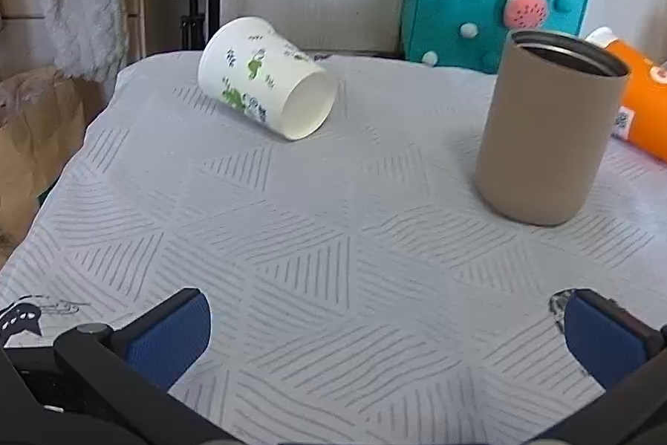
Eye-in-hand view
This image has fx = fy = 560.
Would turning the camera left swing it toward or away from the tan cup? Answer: Away from.
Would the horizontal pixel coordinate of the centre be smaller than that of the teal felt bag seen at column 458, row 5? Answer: Yes.
